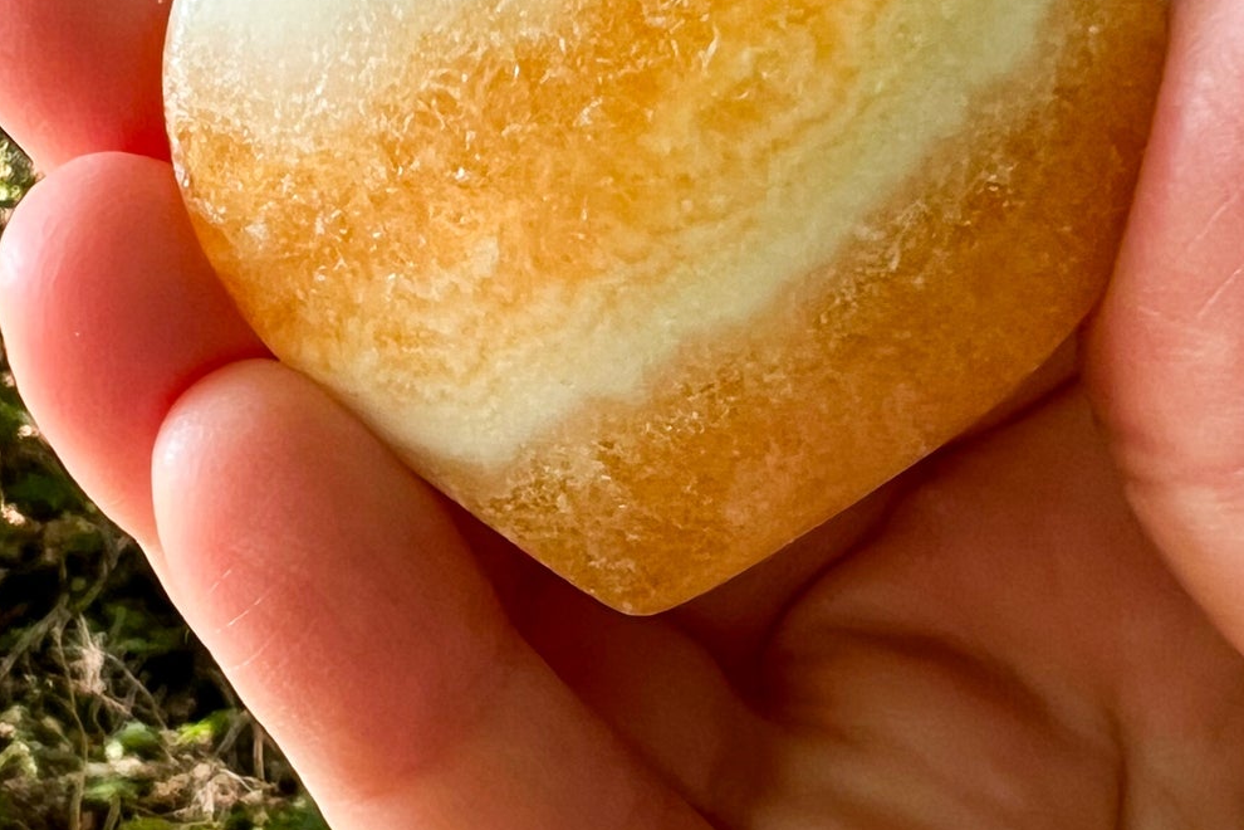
Check whether the distance from the camera to the surface at (249, 263) exceeds 0.26 metres.
No.
Check whether the distance from the camera to the orange banded calcite heart at pixel (660, 142) exceeds 0.07 metres.
Yes.
Check whether the distance from the camera to the surface at (578, 316) exceeds 0.1 metres.
Yes.
Check whether the distance from the camera to the surface at (1008, 282) exceeds 0.26 metres.
No.
